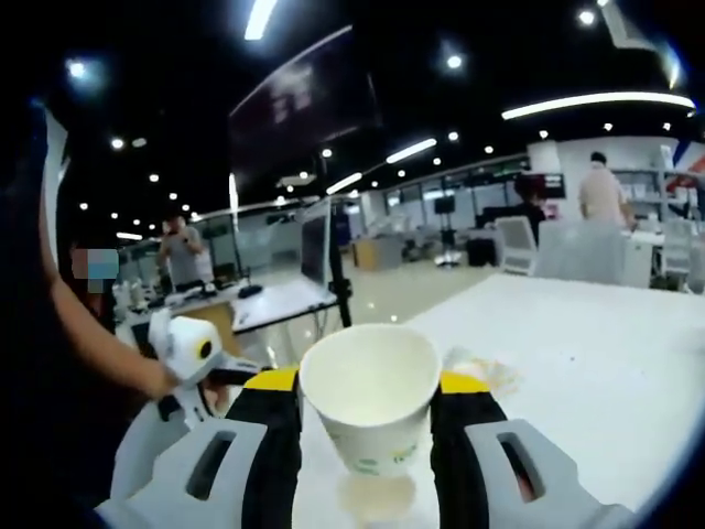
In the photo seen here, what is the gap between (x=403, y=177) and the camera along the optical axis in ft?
17.696

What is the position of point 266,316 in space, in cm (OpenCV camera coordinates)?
(-23.5, 11.7, 52.0)

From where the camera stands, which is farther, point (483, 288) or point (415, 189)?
point (415, 189)

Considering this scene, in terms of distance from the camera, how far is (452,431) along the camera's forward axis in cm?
6.1

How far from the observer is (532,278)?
887 mm

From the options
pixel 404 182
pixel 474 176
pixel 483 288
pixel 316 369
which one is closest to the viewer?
pixel 316 369

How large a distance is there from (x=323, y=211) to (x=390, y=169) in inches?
213.91

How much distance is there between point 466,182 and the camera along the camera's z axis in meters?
4.921

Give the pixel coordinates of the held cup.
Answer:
(369, 402)

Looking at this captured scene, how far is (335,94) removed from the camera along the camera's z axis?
0.440 meters

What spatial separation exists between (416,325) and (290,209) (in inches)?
241.93

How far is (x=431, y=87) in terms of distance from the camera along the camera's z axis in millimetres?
2401

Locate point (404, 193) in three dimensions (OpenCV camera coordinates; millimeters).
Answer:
(1010, -1837, 5481)

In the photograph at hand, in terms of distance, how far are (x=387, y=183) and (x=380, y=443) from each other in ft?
19.333

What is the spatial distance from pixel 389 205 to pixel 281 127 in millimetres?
5298

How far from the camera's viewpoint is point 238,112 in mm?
620

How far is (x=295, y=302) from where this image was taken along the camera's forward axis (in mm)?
588

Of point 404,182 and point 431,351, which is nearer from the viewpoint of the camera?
point 431,351
